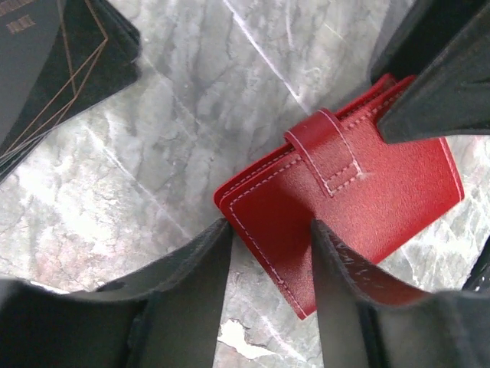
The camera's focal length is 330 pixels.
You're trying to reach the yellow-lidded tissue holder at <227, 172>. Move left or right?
No yellow-lidded tissue holder in view, so I can't say.
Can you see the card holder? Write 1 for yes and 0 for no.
1
